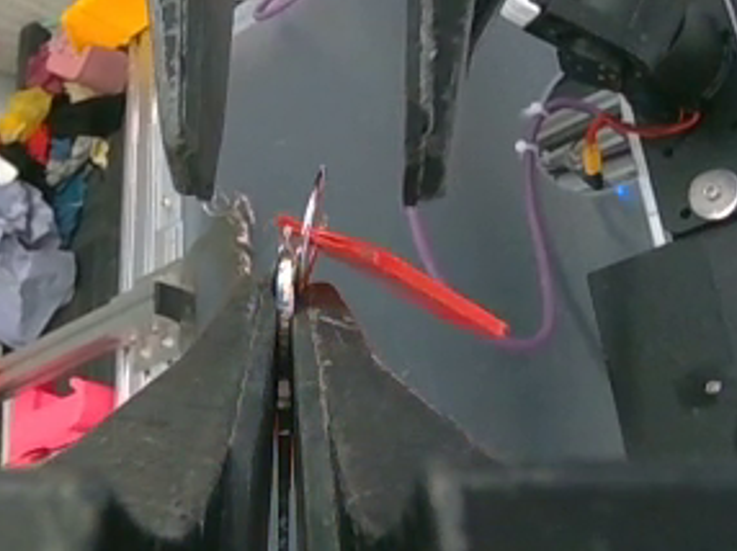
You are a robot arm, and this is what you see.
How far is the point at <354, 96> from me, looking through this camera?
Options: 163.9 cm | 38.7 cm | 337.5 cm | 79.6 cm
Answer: 79.6 cm
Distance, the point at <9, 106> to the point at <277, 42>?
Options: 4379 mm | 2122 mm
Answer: 2122 mm
